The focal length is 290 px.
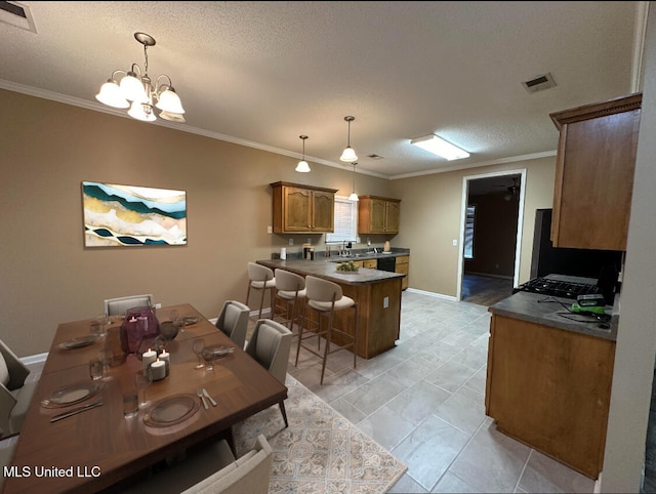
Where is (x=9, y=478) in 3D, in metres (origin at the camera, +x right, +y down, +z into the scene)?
(-1.02, 0.74, 0.92)

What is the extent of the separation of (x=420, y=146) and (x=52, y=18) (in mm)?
3523

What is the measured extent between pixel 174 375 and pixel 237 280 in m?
2.63

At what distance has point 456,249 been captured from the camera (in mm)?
5184

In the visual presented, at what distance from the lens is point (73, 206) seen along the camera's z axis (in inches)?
111

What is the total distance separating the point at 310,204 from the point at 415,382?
285 centimetres

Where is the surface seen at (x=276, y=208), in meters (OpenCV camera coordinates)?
(-0.76, -0.57, 4.25)

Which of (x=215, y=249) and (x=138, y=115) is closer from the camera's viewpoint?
(x=138, y=115)

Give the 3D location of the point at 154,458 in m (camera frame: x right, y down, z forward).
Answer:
(-0.61, 0.74, 1.01)

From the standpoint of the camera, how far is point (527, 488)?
1523 millimetres

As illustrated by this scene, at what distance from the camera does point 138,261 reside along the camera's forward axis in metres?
3.23

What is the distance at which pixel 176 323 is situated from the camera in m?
2.04

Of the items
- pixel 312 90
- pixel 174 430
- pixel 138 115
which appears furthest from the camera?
pixel 312 90

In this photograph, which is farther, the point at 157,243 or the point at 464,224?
the point at 464,224

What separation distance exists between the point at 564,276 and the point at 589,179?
7.66ft

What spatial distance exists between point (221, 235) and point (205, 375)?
8.64 ft

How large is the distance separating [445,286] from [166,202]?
468 centimetres

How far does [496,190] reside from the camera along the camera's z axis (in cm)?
743

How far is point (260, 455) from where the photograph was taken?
92 centimetres

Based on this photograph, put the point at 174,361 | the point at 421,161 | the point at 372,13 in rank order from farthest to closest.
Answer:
the point at 421,161, the point at 174,361, the point at 372,13

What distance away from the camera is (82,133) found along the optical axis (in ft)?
9.25

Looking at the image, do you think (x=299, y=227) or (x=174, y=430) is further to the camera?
(x=299, y=227)

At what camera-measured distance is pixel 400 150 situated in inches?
163
